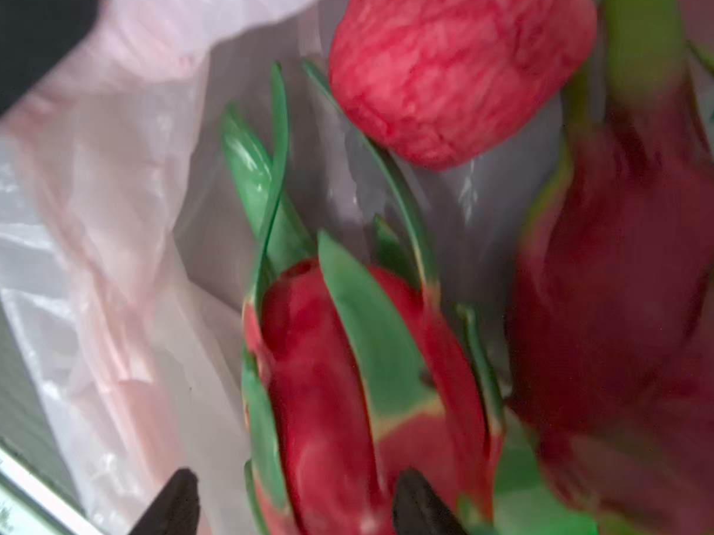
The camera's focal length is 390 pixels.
In the hand cam, gripper up or down to aim squarely at the red round fruit?

Up

How far should the end effector advance along its axis to be level with the red round fruit, in cm?

About 3.9 centimetres

does the tool need to go right to center on the red round fruit
(yes/no)

Yes

